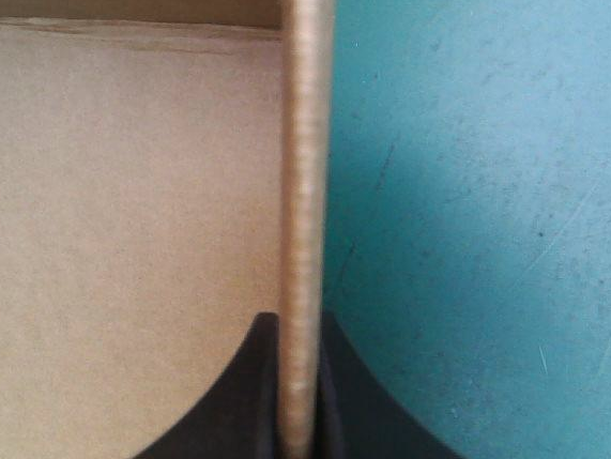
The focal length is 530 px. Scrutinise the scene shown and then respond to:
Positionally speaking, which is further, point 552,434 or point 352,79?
point 352,79

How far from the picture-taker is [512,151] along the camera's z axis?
0.25 meters

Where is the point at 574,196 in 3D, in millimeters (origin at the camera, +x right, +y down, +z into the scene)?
(120, -15, 241)

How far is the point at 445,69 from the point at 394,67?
25mm

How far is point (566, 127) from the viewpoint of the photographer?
0.795ft

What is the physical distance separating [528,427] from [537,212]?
0.318 ft

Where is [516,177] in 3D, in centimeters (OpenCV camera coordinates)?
(9.8, -2.4, 24.9)

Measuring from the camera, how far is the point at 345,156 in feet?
0.91

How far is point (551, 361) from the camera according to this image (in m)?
0.24

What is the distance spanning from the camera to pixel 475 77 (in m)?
0.26

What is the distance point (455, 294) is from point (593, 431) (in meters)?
0.08

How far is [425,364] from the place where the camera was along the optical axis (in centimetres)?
26.2

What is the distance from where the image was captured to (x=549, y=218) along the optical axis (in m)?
0.24

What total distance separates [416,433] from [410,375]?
7.73 inches

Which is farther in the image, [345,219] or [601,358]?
[345,219]

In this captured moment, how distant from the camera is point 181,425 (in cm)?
7.6

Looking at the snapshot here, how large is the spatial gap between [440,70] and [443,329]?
4.98 inches

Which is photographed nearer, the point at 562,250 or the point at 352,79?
the point at 562,250

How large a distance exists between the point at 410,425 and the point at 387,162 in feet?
0.67

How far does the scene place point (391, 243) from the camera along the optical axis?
0.27m

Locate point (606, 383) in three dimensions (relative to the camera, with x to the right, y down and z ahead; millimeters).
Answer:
(129, 66, 236)
